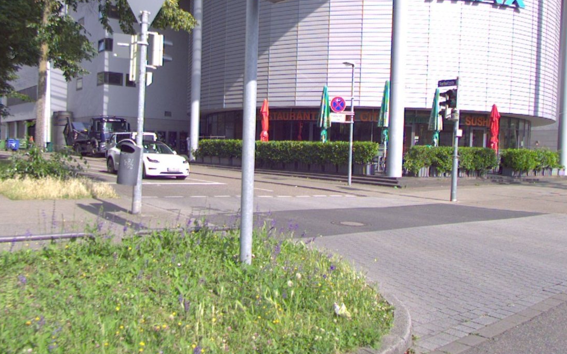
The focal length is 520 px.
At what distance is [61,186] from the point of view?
1116 centimetres

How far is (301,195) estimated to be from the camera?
15156mm

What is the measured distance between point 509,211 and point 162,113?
131ft

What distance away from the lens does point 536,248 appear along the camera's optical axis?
8684 millimetres

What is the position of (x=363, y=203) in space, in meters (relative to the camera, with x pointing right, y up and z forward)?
(2.07, -0.67, 13.92)

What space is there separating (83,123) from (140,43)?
38859 millimetres

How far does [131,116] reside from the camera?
46.9 metres

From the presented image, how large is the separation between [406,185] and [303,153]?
621 cm

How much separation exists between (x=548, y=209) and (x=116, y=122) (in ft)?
111

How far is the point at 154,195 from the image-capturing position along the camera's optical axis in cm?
1238

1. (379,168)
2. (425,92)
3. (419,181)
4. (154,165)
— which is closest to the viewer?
(154,165)

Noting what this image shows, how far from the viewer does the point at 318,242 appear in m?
7.93

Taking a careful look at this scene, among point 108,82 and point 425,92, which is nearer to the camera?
point 425,92

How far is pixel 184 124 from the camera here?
50.7 m

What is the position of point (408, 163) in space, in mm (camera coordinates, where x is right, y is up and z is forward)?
(5056, 562, 21563)

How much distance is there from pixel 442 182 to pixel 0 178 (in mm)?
16615

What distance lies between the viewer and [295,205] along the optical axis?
12.3 m

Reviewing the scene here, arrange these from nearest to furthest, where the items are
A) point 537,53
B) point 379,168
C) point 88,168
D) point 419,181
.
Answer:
1. point 88,168
2. point 419,181
3. point 379,168
4. point 537,53

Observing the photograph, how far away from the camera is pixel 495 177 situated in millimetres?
25139

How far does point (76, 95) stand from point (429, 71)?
36008 mm

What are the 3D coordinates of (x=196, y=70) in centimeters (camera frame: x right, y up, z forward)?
(-566, 671, 3308)

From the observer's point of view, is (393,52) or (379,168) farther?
(379,168)
